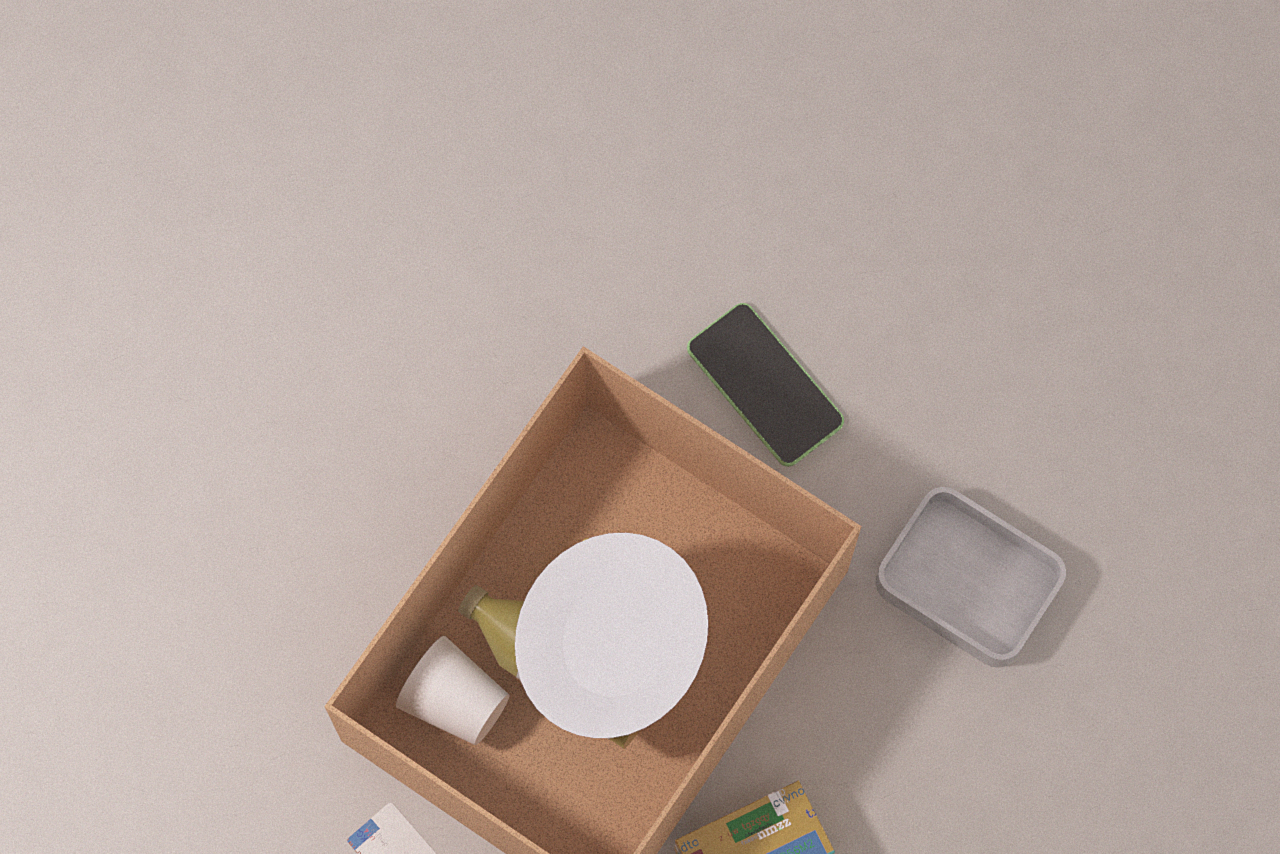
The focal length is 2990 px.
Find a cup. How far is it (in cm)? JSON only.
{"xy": [452, 693], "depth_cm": 271.4}
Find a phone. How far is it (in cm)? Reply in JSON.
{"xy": [765, 384], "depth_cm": 286.9}
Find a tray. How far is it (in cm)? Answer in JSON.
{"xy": [970, 577], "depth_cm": 282.2}
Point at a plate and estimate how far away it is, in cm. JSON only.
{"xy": [611, 635], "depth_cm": 267.8}
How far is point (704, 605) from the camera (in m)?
2.633
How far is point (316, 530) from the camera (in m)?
2.835
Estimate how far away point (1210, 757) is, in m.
2.778
